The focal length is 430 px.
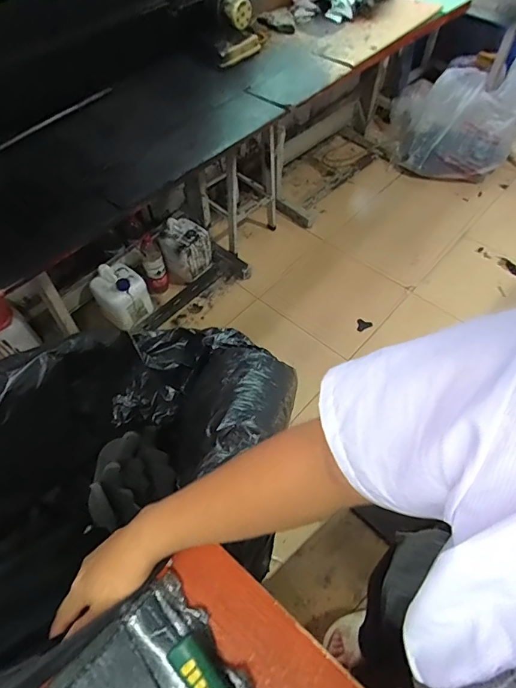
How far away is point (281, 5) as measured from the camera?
1.636 meters

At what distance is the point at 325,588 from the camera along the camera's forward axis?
1220 mm

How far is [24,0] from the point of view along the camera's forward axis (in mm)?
1142

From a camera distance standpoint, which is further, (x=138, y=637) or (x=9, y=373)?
(x=9, y=373)

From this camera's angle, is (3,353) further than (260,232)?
No

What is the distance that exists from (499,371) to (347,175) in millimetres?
2424

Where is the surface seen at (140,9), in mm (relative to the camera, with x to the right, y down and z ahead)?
(-361, -1029, 1325)

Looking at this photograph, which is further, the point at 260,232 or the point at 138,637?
the point at 260,232

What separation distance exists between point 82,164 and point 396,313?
133.1 centimetres

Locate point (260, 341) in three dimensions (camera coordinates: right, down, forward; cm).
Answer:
(1.0, -1.0, 195.0)

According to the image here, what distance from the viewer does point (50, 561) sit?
2.396 feet

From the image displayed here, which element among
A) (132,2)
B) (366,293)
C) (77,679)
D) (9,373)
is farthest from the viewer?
(366,293)

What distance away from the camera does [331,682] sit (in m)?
0.397

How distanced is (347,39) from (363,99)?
70.6 centimetres

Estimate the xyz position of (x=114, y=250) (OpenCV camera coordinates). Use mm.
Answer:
(-625, -409, 1871)

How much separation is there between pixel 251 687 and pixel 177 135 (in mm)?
1391

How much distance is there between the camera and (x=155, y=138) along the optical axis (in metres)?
1.343

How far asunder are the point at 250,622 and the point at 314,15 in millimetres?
1912

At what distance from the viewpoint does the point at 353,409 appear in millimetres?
328

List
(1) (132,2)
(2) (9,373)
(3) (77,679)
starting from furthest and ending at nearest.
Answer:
(1) (132,2)
(2) (9,373)
(3) (77,679)

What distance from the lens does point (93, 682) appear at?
15.90 inches

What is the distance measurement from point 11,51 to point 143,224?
762 mm

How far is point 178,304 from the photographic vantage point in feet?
6.312
